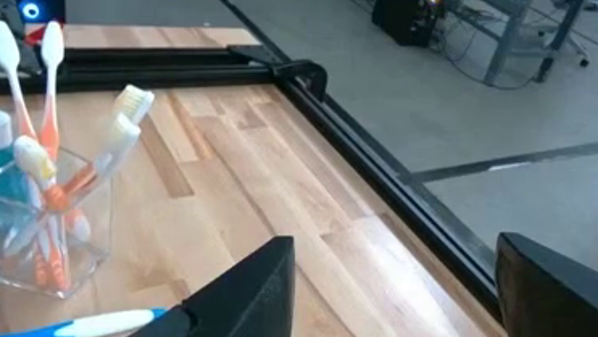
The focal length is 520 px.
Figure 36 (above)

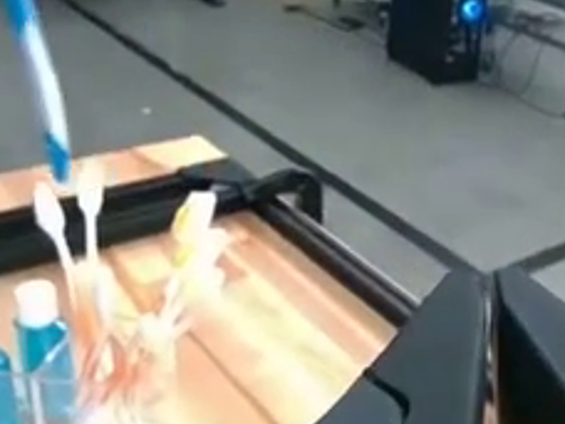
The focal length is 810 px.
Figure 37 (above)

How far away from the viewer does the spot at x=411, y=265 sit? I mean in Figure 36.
47.7 centimeters.
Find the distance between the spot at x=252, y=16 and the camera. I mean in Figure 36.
341.2 centimeters.
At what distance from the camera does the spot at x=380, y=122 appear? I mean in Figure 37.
326.4 centimeters.
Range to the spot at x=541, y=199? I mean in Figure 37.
268.8 centimeters.
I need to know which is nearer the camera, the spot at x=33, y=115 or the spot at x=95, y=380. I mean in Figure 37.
The spot at x=95, y=380.
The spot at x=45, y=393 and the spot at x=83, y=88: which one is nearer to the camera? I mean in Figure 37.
The spot at x=45, y=393.
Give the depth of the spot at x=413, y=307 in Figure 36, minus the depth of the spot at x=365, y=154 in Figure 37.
-255.4 centimeters.
